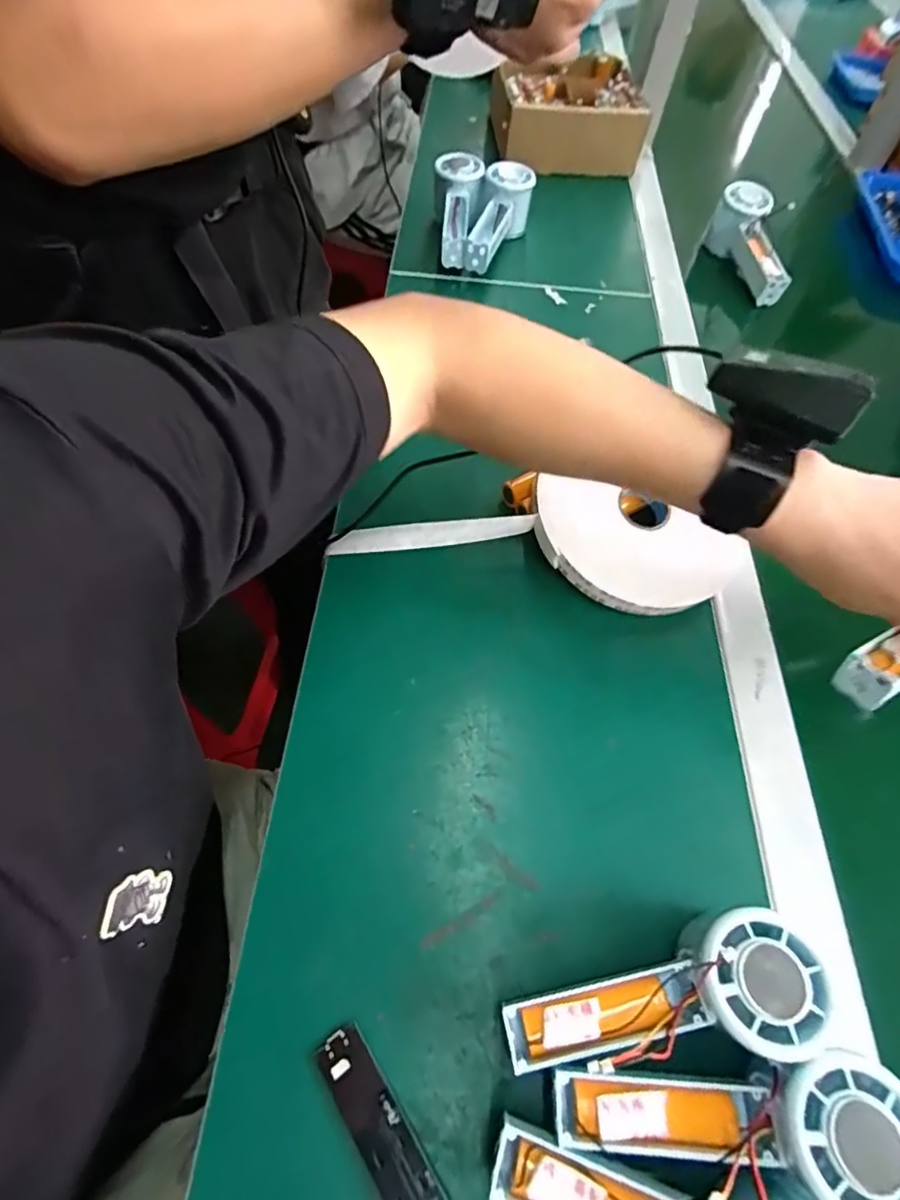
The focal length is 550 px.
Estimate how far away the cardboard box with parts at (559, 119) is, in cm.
75.4
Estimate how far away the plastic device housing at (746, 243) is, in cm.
64.7
